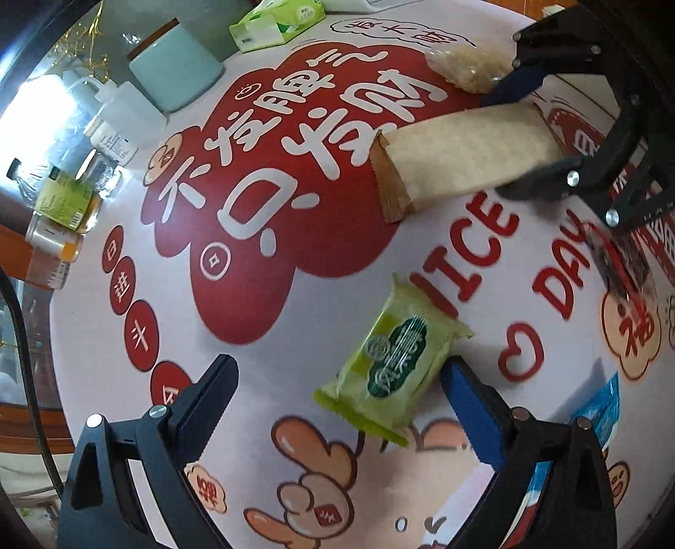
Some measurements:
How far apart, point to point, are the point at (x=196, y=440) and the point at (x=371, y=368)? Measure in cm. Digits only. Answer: 7.3
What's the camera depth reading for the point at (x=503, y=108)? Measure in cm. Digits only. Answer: 10.4
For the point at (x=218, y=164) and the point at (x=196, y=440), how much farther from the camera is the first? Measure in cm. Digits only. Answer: 11.5
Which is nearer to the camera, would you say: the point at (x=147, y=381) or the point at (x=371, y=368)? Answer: point at (x=371, y=368)
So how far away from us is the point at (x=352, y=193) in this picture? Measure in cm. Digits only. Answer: 14.3
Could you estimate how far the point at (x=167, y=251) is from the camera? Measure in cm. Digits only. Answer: 17.2
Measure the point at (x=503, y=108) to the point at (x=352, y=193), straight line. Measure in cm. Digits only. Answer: 11.4
